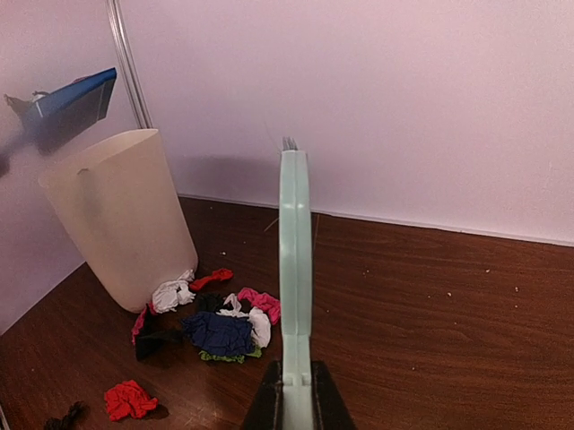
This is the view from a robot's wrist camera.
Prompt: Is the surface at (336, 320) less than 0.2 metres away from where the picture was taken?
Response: No

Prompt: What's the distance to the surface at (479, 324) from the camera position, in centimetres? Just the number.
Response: 33

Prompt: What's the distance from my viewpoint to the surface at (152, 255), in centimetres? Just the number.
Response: 45

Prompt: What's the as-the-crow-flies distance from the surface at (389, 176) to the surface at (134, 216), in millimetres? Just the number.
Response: 450

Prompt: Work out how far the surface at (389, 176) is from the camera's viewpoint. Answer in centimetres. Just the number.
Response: 56

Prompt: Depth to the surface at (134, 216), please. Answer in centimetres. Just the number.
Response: 41

